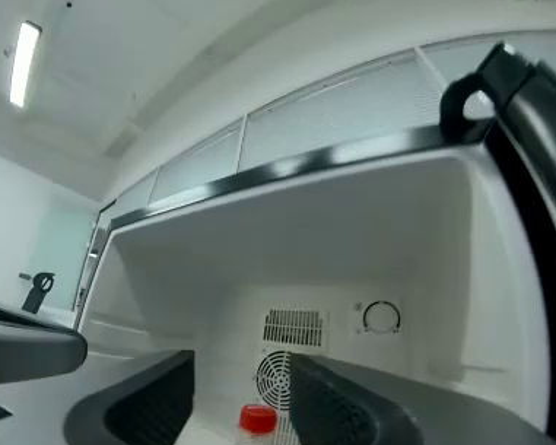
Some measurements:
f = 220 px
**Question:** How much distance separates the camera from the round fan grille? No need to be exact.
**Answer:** about 10 inches

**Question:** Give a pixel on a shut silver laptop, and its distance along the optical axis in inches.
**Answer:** I don't see a shut silver laptop.

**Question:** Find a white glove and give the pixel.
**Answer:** I can't spot any white glove.

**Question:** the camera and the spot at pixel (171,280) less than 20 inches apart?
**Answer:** yes

